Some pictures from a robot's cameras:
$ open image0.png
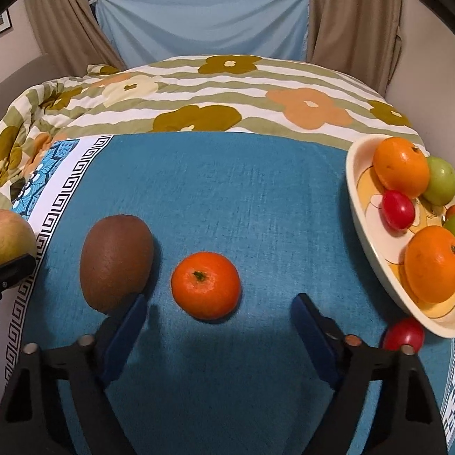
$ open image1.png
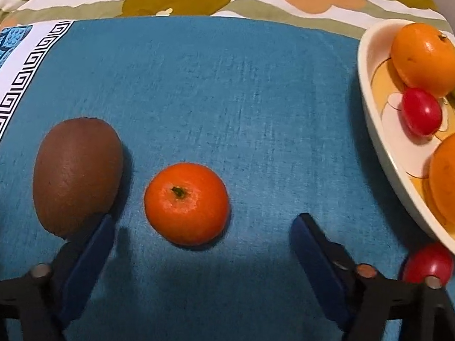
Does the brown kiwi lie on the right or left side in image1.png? Left.
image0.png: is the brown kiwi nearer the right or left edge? Left.
